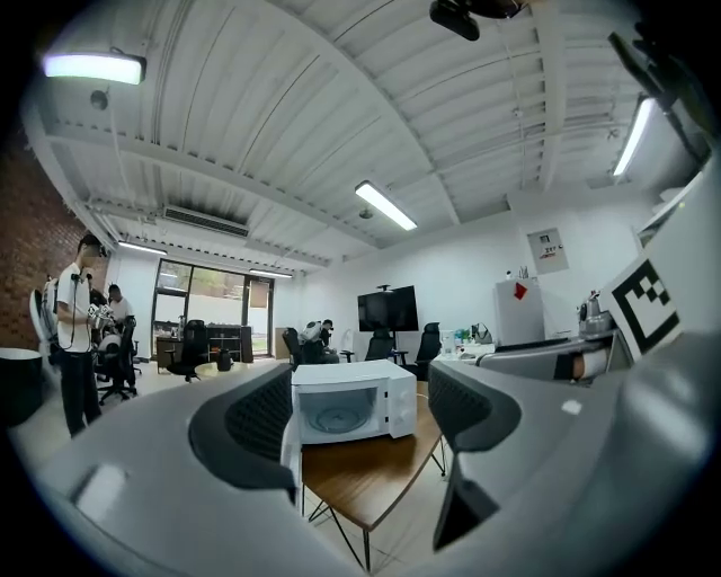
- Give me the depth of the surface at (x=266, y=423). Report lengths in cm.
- 5.6 cm
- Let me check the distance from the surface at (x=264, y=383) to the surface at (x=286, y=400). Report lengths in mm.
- 21 mm
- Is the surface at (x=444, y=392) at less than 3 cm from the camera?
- no
